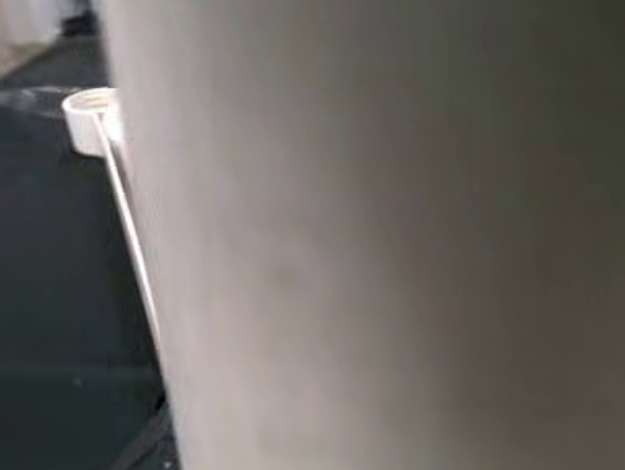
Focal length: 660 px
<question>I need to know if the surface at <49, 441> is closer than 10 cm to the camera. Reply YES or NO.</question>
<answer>NO</answer>
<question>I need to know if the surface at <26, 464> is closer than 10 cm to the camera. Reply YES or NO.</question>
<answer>NO</answer>
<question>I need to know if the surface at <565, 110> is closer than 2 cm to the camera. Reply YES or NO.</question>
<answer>NO</answer>
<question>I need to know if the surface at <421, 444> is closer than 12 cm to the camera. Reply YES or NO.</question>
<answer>YES</answer>
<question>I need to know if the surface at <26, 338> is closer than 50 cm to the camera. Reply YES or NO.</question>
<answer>YES</answer>
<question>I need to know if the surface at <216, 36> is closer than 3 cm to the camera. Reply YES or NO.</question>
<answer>NO</answer>
